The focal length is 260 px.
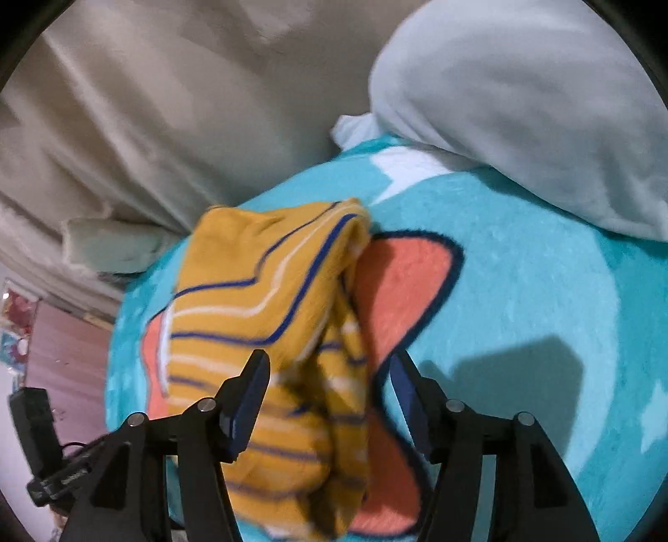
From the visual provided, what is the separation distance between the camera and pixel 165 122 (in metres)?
0.26

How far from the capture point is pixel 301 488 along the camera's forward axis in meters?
0.11

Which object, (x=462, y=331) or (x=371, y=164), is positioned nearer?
(x=462, y=331)

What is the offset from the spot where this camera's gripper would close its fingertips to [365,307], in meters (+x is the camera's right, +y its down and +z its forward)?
(0.027, -0.020, 0.063)

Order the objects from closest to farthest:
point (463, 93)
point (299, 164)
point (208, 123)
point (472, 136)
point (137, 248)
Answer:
1. point (463, 93)
2. point (472, 136)
3. point (208, 123)
4. point (299, 164)
5. point (137, 248)

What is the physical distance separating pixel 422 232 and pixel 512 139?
4.03 inches

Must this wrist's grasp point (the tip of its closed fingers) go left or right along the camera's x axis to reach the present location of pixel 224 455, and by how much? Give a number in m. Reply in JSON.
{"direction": "left", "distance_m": 0.034}

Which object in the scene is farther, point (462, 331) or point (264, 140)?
point (264, 140)

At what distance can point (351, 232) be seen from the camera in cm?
16.6

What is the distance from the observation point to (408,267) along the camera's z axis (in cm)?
18.4

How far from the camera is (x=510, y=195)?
5.85 inches

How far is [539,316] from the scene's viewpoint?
115mm

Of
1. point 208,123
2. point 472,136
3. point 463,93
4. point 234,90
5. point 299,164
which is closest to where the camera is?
point 463,93

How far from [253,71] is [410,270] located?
0.917 feet

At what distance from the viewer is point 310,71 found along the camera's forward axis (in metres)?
0.23

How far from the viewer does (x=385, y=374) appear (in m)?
0.16

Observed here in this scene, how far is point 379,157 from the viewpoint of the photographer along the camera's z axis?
24.5 cm

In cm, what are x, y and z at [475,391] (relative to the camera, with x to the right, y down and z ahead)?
(8.7, 6.3, 12.5)

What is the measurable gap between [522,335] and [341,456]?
0.423ft

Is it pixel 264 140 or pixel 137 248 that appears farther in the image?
pixel 137 248

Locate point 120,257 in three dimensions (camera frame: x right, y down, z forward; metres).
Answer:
(-0.499, -0.067, 0.458)

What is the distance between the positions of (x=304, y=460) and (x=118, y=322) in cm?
81.9

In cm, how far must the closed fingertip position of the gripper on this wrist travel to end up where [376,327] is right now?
6.1

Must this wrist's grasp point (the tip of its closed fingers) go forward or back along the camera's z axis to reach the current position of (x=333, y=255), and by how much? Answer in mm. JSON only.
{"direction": "forward", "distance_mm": 28}

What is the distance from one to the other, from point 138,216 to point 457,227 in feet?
2.08

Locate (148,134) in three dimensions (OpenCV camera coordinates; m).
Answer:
(-0.277, -0.233, 0.266)

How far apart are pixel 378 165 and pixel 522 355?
0.22 m
